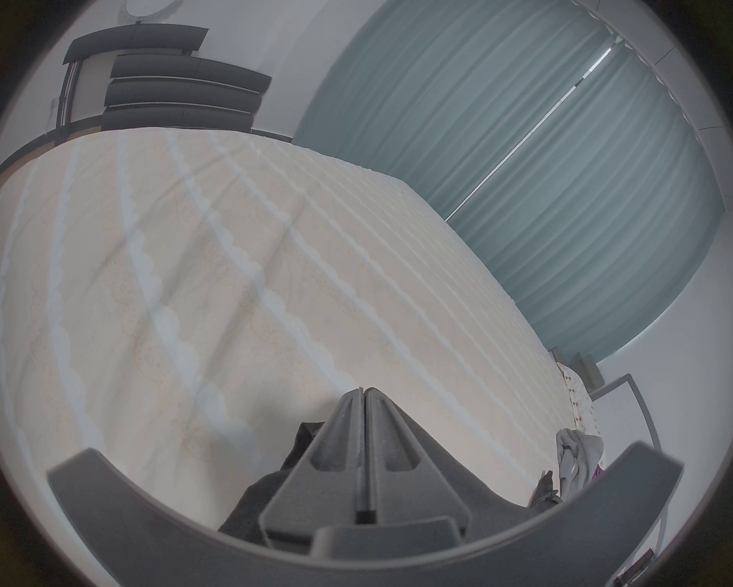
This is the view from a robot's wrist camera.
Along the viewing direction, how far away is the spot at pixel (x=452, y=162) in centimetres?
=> Approx. 108.9 cm.
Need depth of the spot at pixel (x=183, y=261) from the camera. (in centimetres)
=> Approx. 11.8 cm.
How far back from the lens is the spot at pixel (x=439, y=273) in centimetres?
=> Approx. 41.2 cm.
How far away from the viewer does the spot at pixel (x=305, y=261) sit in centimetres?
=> Approx. 19.8 cm.
